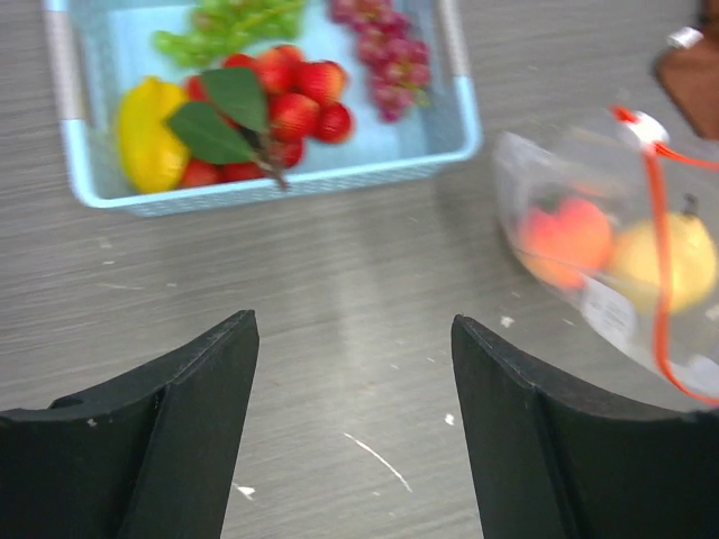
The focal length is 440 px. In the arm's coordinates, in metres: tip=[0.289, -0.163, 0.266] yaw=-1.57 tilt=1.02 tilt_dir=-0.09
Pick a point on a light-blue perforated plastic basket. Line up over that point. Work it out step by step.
Light-blue perforated plastic basket: pixel (103, 55)
Going straight down, the gripper lands at: (314, 326)
Gap right in the image ≈ -0.180 m
Gap up in the image ≈ 0.218 m
Image right, in the arm's axes = (cos(yaw), sin(yaw)) = (cos(-1.57), sin(-1.57)) = (0.001, -1.000)
Image up, in the arm's axes = (-sin(yaw), cos(yaw)) = (1.000, 0.001)
Move = gap right · image right + gap up · image up = -0.180 · (0.001, -1.000) + 0.218 · (1.000, 0.001) = (0.218, 0.180) m
Target = tip + move = (0.289, -0.163) + (0.218, 0.180) = (0.507, 0.017) m
Length of the move = √(0.218² + 0.180²) = 0.283 m
Lined up already (within 0.02 m)? 0.283 ≥ 0.02, so no
